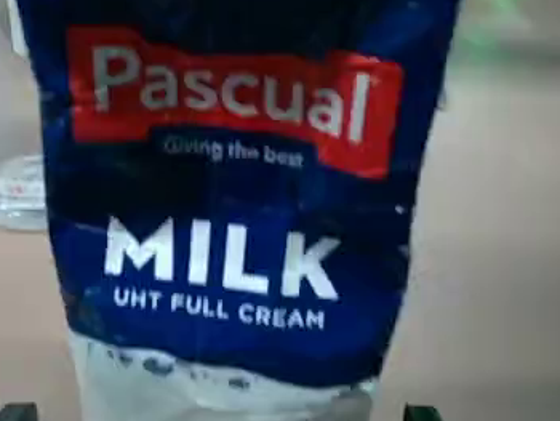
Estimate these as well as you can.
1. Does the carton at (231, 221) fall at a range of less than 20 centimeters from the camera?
Yes
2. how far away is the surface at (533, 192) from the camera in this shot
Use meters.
It's 0.422 meters away.
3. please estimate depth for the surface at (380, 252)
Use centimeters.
11.2 centimeters.
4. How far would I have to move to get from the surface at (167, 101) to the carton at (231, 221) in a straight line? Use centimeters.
The distance is about 2.5 centimeters.
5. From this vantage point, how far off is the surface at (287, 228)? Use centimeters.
11.2 centimeters or so.
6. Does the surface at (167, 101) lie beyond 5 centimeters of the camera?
Yes
